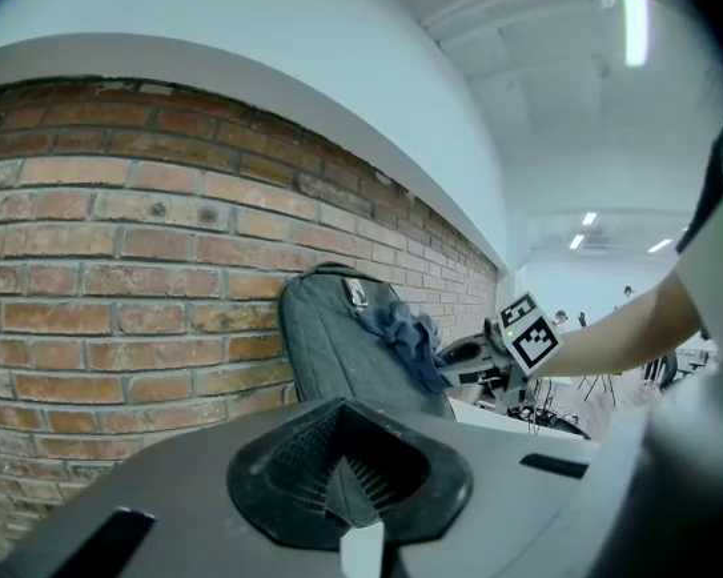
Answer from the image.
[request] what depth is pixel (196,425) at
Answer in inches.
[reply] 9.6 in
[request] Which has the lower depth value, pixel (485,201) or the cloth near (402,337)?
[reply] the cloth near (402,337)
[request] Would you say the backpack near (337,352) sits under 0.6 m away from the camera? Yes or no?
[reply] yes
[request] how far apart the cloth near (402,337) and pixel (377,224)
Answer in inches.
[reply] 14.7 in
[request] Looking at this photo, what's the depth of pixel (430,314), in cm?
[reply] 84.0 cm
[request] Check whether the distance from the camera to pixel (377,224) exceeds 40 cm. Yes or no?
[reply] yes
